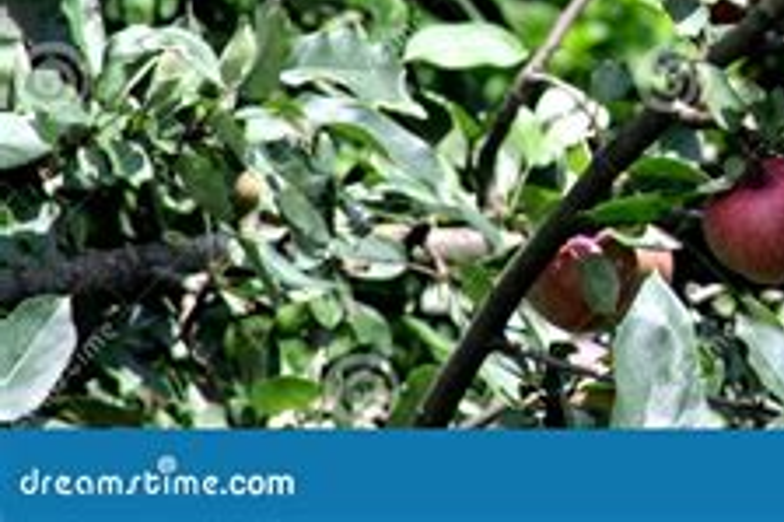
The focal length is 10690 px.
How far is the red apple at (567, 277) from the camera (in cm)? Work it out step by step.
Edge pixels: (555, 327), (666, 248)
Real span: about 7.3 cm
Apparent span = sqrt((666 - 555)^2 + (327 - 248)^2) = 136 px
Depth = focal length * real span / apparent span = 10690 * 7.3 / 136 = 573.8 cm
